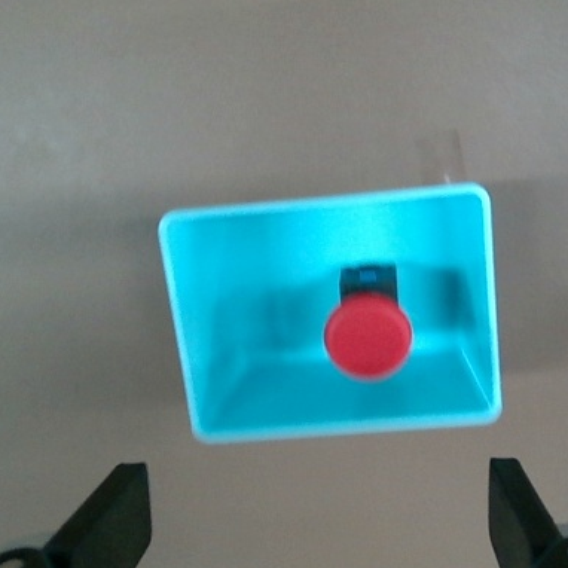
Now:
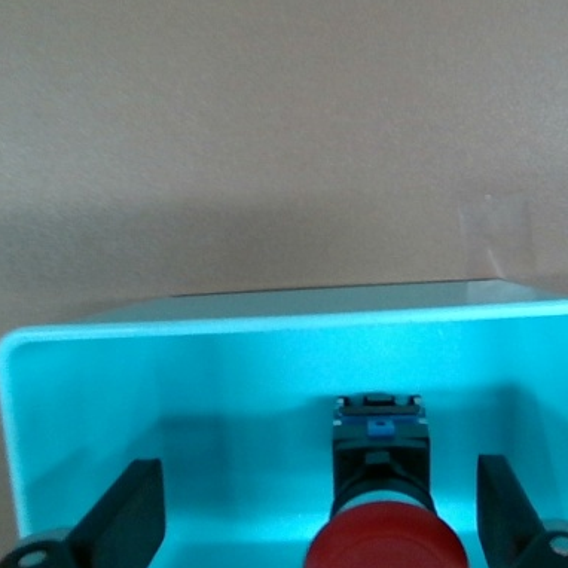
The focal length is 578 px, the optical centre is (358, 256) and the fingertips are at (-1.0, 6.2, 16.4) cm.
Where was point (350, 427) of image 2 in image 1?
[348, 274]
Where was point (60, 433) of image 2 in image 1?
[192, 278]
